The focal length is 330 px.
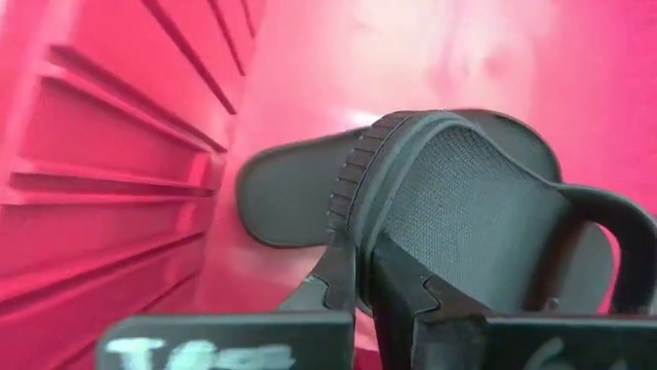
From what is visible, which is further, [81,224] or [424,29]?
[424,29]

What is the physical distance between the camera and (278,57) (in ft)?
0.913

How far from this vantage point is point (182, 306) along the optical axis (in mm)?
237

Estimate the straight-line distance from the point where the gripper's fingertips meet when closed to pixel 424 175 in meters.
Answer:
0.034

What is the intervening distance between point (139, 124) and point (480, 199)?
0.141 metres

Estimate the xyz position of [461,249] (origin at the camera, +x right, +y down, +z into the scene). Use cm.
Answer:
(5.4, 2.5, 13.7)

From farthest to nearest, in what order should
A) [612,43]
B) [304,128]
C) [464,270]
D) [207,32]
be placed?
1. [612,43]
2. [304,128]
3. [207,32]
4. [464,270]

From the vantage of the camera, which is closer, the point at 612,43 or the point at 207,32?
the point at 207,32

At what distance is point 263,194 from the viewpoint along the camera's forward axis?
24.8cm

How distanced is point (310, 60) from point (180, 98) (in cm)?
15.1

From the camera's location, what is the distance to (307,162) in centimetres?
25.5

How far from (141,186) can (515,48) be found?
33.2cm

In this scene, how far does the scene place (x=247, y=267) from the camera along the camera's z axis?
0.892 feet

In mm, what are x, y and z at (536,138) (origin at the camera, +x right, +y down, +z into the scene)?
(168, -40, 270)

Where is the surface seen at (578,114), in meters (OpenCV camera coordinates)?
(0.239, -0.070, 0.319)

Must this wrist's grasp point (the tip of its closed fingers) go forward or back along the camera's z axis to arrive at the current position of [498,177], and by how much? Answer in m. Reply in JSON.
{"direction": "forward", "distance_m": 0.029}

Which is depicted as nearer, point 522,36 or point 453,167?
point 453,167

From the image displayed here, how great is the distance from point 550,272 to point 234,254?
0.711 ft

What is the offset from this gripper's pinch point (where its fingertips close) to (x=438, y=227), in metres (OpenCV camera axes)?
(0.031, -0.003, 0.019)

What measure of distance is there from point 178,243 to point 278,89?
0.144 meters

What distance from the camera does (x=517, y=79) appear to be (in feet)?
1.020

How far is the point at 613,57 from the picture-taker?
1.070ft

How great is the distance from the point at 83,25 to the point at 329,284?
0.305 ft

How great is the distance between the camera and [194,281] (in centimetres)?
25.7

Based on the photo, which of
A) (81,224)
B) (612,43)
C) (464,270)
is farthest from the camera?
(612,43)

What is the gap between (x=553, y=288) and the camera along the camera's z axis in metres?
0.180

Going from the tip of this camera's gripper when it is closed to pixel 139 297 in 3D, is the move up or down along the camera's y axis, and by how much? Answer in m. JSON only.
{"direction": "down", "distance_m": 0.038}
